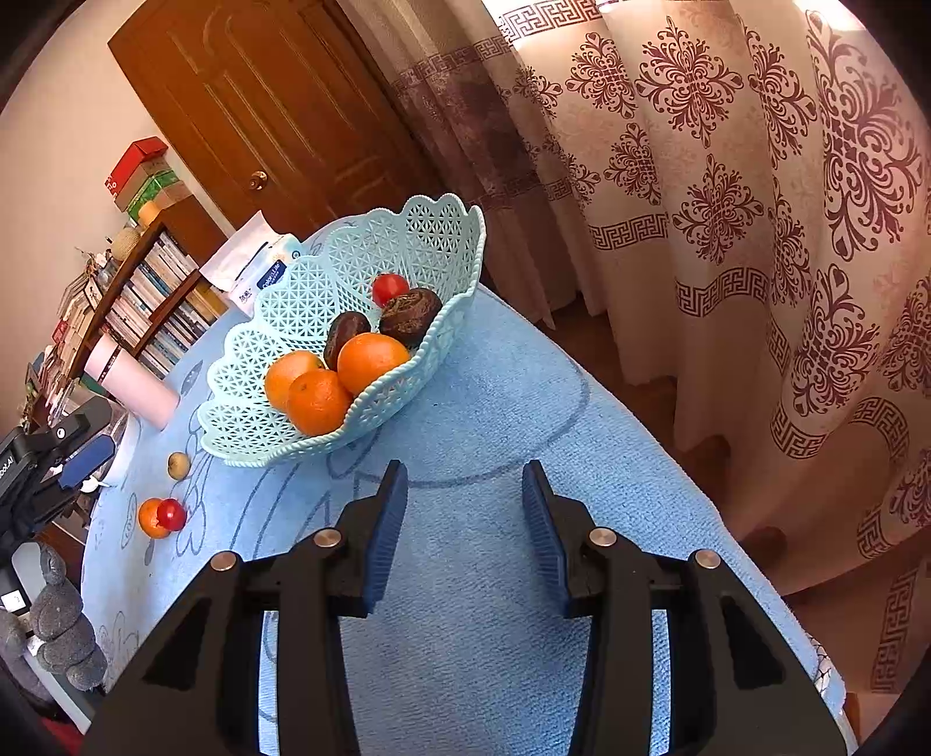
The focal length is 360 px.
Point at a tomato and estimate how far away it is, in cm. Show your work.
Pixel: (389, 284)
Endpoints: (372, 296), (402, 277)
Apparent span = √((402 − 372)² + (296 − 277)²) = 36 px
Real span ≈ 2.4 cm
Depth = focal length × real span ÷ apparent span = 360 × 2.4 ÷ 36 = 24.0 cm
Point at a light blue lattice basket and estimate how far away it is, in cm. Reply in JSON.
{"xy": [434, 242], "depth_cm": 23.5}
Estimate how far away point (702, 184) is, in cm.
27.0
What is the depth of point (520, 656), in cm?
8.6
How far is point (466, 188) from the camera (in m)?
0.858
